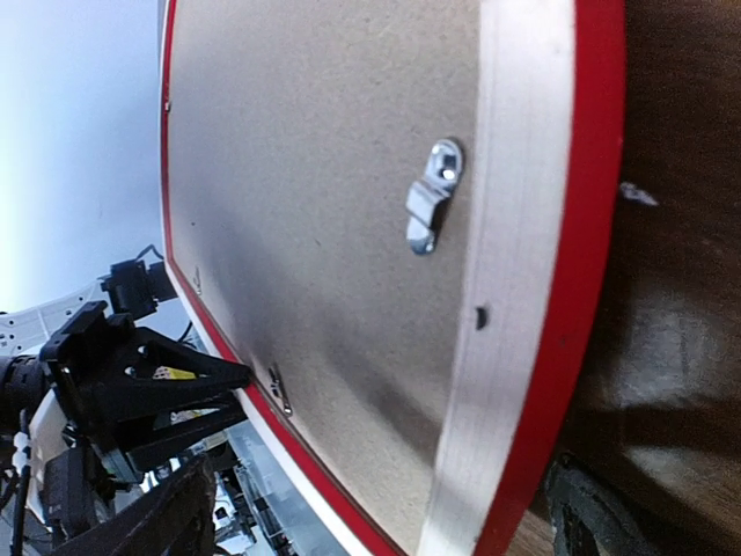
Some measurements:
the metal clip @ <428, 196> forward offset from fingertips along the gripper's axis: 0.025 meters
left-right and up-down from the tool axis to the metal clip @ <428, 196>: 0.010 meters to the right, then 0.068 meters up
